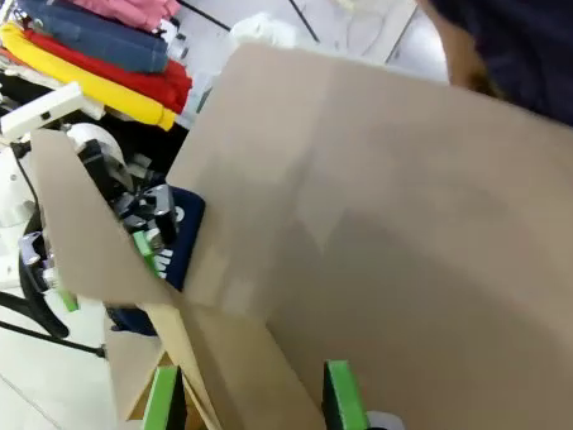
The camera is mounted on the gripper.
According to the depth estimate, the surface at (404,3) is 171.1 centimetres from the camera.
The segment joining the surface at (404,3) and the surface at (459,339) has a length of 176.9 centimetres.
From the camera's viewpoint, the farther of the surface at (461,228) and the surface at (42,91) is the surface at (42,91).
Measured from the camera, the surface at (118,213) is 36.6 centimetres away.
